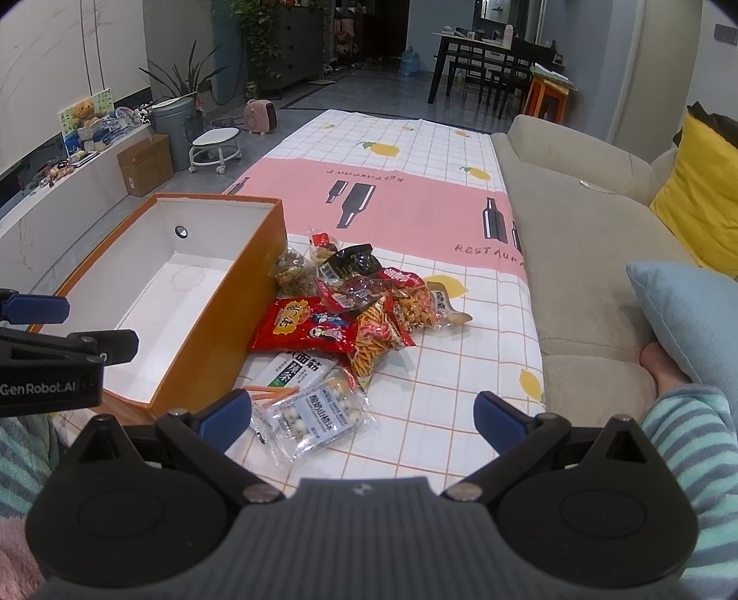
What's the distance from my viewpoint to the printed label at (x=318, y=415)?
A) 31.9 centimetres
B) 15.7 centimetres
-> A) 31.9 centimetres
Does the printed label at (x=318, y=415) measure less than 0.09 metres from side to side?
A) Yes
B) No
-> A) Yes
